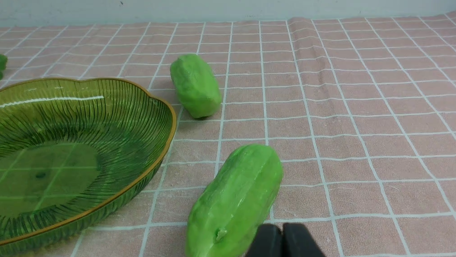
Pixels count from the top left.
The light green gourd measures 4.7 cm across.
Straight-line distance, the green plate at (142, 114) to the light green gourd at (195, 85): 6.3 cm.
The scene depth at the green plate is 43.0 cm.
In this image, the depth of the light green gourd is roughly 43.3 cm.
